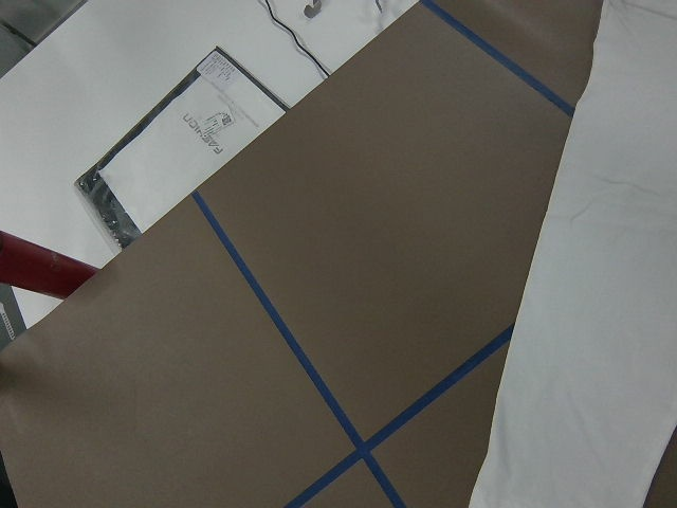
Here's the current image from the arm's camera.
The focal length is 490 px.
Tell me the distance between the camera and the surface at x=531, y=180.
A. 14.1 cm B. 53.1 cm C. 27.3 cm D. 103.1 cm
=> B.
Tell me the distance between the camera and the surface at x=213, y=427.
A. 151.2 cm B. 55.6 cm C. 91.7 cm
=> B.
Tell me the distance between the camera and the surface at x=84, y=155.
A. 48.8 cm B. 26.1 cm C. 13.9 cm D. 91.3 cm
=> D.
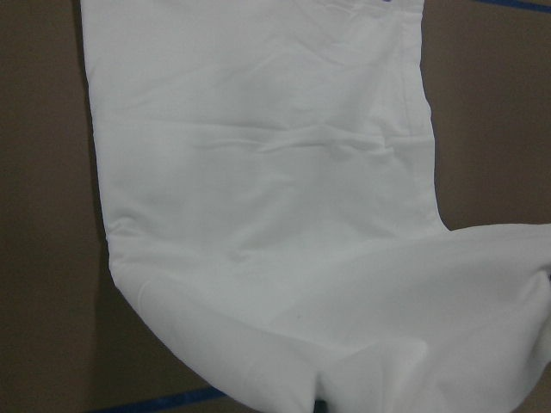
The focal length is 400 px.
Tell me the distance between the camera and the surface at x=257, y=121.
A. 111.8 cm B. 37.3 cm C. 64.6 cm D. 193.5 cm
=> B.
Tell me the distance between the camera and the surface at x=447, y=232.
A. 14.5 cm B. 8.4 cm C. 43.2 cm D. 25.0 cm
=> C.
Tell me the distance between the camera and the surface at x=417, y=30.
A. 46.0 cm B. 25.6 cm
=> A.
